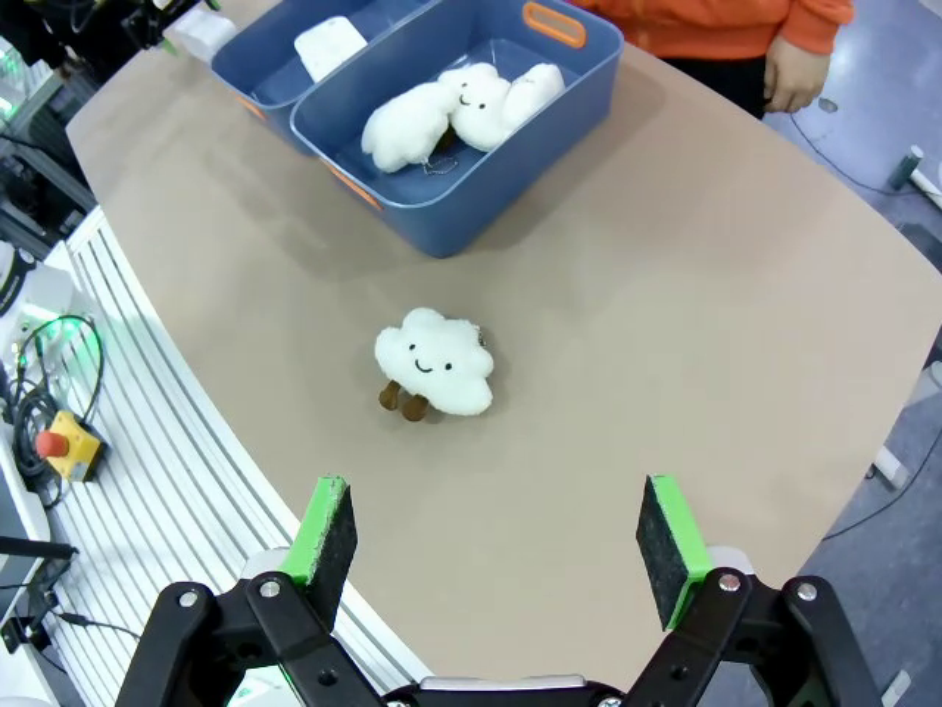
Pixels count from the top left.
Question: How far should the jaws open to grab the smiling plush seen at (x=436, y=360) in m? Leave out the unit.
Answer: 0.086

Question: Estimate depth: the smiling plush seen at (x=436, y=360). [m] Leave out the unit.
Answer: 0.402

